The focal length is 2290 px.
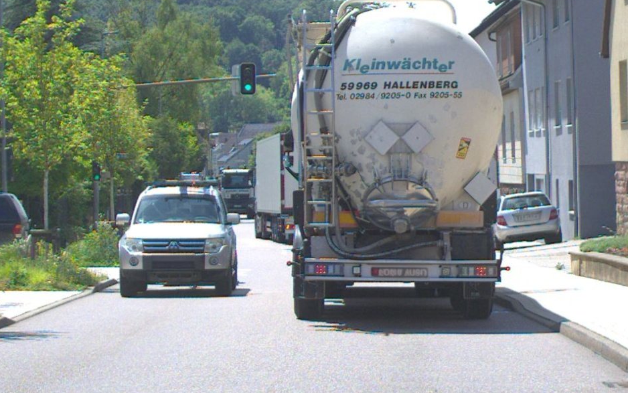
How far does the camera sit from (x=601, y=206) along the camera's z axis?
5994cm

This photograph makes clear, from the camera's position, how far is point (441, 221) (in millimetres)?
26881

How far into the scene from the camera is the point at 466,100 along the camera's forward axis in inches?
1039

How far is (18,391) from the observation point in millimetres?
17923

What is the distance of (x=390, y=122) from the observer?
2633 cm

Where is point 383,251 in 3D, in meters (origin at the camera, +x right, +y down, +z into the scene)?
(0.80, 0.63, 26.49)

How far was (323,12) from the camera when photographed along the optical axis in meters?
26.7

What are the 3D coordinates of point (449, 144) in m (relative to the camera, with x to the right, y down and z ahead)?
(1.56, -0.59, 26.39)

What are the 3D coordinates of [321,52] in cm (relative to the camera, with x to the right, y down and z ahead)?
(10, -183, 2943)

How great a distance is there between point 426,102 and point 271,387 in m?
8.99

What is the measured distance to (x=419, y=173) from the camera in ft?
86.5

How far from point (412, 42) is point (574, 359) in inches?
253

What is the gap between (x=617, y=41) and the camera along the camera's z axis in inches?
2351

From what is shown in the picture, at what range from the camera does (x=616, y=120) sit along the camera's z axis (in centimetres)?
5974

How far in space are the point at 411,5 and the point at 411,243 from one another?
2769mm
